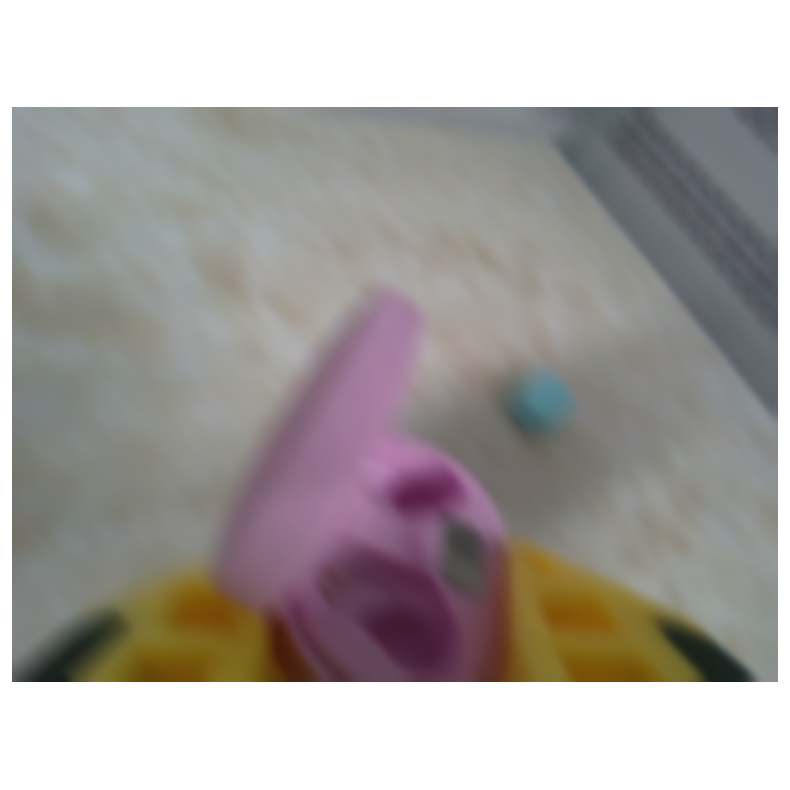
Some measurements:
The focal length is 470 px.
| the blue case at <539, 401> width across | 4.2 cm |
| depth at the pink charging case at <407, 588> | 8.0 cm |
